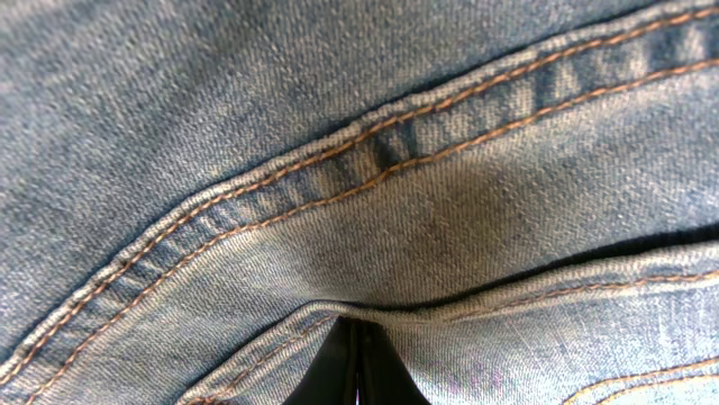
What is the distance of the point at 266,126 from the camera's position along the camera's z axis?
7.0 centimetres

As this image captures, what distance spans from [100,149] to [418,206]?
6.4cm

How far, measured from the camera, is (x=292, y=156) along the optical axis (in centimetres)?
7.1

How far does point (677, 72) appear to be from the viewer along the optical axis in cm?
6.4

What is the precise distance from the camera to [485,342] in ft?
0.302

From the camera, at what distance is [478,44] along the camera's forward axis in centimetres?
6.3

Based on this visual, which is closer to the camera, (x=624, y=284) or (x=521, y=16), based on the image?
(x=521, y=16)

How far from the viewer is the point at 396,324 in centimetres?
8.8

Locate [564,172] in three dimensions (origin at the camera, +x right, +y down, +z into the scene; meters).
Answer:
(0.041, -0.006, 0.073)

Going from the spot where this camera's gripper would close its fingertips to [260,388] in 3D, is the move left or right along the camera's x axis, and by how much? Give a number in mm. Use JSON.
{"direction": "left", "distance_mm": 25}

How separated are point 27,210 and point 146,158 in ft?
0.096

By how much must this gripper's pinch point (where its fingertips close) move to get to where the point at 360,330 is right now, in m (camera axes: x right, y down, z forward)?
(0.001, -0.005, -0.012)

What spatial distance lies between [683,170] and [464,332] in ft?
0.189

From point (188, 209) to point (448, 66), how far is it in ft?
0.192

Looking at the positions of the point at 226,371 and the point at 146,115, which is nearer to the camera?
the point at 146,115

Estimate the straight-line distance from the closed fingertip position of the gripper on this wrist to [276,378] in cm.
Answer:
2.4

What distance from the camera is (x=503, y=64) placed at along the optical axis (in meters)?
0.064

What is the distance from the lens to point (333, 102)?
0.221 ft

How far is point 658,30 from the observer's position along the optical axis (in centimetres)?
6.3

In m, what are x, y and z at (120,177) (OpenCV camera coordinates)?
(-0.049, -0.005, 0.074)

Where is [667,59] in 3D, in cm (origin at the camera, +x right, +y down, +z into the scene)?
(5.4, -2.6, 6.4)

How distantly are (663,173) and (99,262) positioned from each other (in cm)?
12.1
